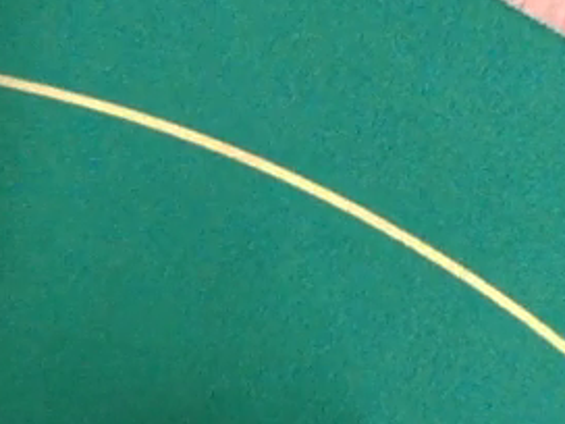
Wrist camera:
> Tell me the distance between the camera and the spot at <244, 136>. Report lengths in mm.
119mm
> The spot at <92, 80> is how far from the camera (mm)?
120mm
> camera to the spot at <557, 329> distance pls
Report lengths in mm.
118mm
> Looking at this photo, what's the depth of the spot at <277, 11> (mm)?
120mm
